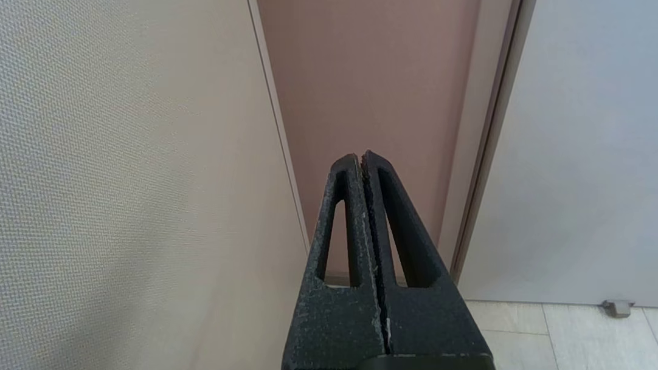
Checking the spot at (500, 191) against the spot at (599, 369), the farther from the camera turns out to be the spot at (599, 369).
Checking the spot at (117, 302) against the spot at (283, 164), the farther from the camera turns out to be the spot at (283, 164).
Checking the spot at (153, 318) against the spot at (36, 177), the farther from the camera turns out to be the spot at (153, 318).
From the lens, the spot at (177, 254) is about 279 millimeters away.
Between the spot at (177, 254) and the spot at (500, 191), the distance is 450 millimeters.
The estimated distance from the spot at (36, 177) to the spot at (599, 369) is 903 millimeters.
